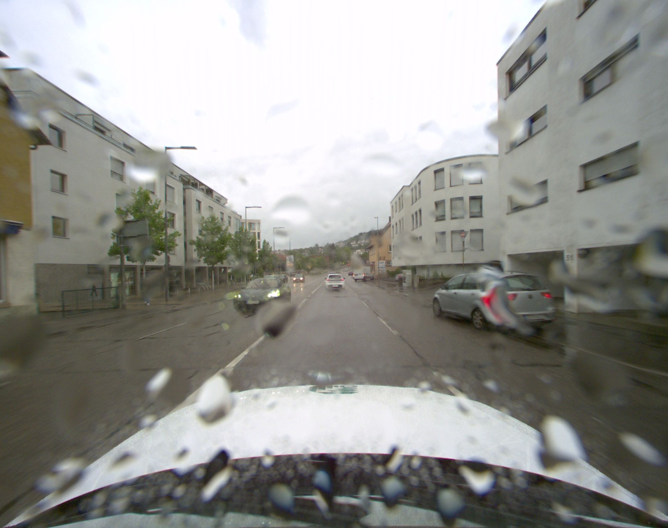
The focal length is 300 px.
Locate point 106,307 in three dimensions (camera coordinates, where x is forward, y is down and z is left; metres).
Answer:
(14.30, 2.10, 11.13)

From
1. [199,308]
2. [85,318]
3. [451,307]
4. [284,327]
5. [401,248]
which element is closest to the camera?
[284,327]

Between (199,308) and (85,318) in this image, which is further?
(199,308)

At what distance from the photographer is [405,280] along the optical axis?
28098mm

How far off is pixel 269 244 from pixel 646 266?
55.8 metres

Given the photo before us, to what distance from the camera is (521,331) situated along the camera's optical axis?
732 centimetres

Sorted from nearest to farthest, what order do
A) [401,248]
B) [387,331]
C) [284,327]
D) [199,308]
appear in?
[387,331] < [284,327] < [199,308] < [401,248]

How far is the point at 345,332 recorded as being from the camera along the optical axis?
295 inches

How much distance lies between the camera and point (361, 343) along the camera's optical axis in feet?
21.0

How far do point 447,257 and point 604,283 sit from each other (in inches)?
647

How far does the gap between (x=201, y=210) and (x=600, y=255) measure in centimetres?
4291

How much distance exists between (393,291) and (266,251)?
137 feet

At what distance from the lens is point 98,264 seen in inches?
912

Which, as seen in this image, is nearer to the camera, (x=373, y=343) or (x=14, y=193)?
(x=373, y=343)

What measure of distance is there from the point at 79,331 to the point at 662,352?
1435cm

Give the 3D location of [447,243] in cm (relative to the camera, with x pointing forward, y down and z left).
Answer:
(2650, -173, -999)

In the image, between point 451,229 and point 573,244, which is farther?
point 451,229

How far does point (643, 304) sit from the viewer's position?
10.1m

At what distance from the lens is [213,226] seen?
34.8 m

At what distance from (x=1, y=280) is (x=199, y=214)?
1315 inches

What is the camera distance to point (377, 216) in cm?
4747

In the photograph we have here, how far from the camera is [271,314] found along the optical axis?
12.7 m

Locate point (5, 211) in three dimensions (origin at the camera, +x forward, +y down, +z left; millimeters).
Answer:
(9692, -1718, 10866)
